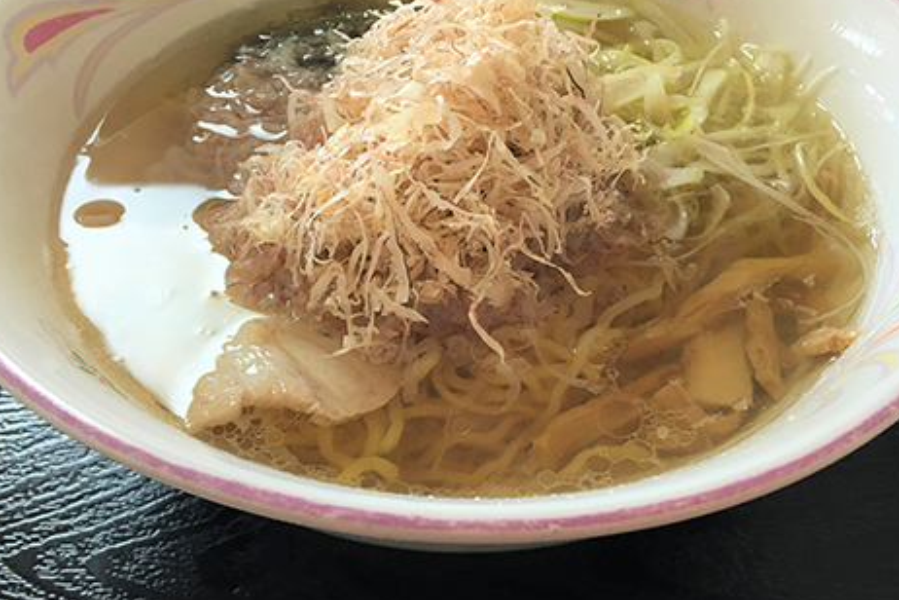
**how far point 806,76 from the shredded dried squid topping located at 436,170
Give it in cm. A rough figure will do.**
Approximately 10 centimeters.

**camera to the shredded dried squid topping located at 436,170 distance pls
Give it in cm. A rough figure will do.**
I'd estimate 24 centimeters.

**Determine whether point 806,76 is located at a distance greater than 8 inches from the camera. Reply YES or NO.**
YES.

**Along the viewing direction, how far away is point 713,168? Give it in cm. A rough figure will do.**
Looks like 28 centimeters.

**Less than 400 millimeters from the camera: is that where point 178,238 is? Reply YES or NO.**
YES.

